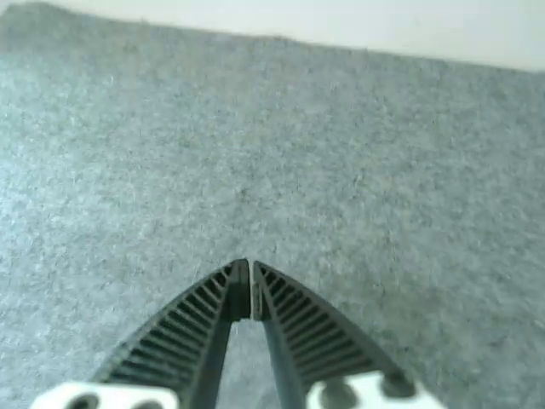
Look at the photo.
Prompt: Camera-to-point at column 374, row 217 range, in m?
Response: It's about 0.349 meters away.

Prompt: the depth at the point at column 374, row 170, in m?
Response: I'd estimate 0.379 meters.

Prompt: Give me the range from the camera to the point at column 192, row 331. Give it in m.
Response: Its depth is about 0.097 meters.

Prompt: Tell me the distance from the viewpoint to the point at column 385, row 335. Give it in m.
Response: 0.291 meters from the camera.

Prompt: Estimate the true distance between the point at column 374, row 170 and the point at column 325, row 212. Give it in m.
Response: Around 0.071 meters, point to point.

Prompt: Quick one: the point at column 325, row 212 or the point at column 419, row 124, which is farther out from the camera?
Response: Probably the point at column 419, row 124.

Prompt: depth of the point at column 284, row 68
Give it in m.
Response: I'd estimate 0.461 meters.

